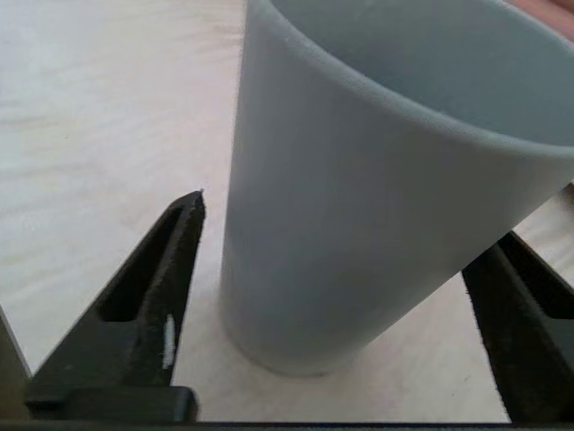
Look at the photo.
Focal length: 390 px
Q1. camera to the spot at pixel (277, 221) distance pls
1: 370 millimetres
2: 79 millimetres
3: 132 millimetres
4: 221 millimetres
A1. 2

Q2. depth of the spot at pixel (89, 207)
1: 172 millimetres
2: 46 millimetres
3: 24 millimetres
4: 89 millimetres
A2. 1

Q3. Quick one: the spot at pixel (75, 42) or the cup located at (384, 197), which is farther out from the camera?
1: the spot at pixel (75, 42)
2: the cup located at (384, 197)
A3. 1

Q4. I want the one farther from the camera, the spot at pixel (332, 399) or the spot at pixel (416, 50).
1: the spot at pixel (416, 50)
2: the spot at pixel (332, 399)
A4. 2

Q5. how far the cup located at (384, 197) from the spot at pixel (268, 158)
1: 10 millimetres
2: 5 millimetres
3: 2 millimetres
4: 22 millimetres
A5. 4

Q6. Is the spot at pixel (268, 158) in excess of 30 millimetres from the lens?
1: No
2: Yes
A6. 2

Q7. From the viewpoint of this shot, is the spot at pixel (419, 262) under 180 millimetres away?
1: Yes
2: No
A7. 1

